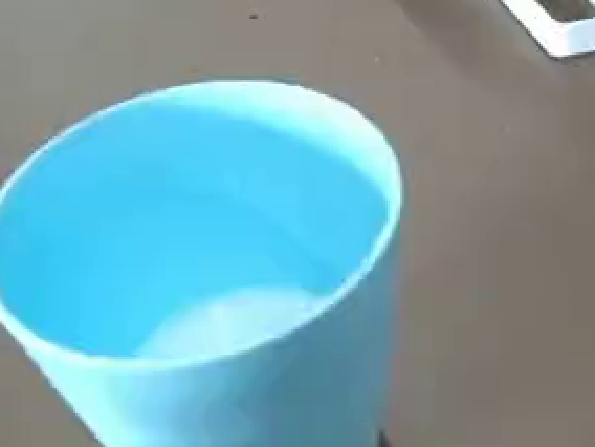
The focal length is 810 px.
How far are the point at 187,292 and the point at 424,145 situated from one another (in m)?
0.121

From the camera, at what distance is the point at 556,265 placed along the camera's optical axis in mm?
236

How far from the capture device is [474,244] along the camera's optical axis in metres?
0.248

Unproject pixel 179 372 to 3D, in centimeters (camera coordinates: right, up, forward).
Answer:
(-1.8, -2.3, 12.7)

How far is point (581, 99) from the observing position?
295 millimetres

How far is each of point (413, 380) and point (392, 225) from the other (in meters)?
0.087

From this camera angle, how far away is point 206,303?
0.670 ft

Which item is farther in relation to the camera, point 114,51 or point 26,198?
point 114,51

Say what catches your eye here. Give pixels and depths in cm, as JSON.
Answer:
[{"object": "cup", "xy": [202, 317], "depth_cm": 20.3}]

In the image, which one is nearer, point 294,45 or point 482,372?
point 482,372

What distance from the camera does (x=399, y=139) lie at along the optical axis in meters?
0.292

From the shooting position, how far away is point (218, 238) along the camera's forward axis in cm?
19.9

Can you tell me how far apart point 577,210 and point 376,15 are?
150mm

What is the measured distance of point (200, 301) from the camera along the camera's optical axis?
20.4cm

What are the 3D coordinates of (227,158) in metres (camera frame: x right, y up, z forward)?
(-0.016, 0.015, 0.188)

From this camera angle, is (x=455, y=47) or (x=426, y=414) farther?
(x=455, y=47)

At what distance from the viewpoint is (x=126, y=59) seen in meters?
0.361

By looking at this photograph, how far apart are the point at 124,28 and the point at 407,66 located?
138mm
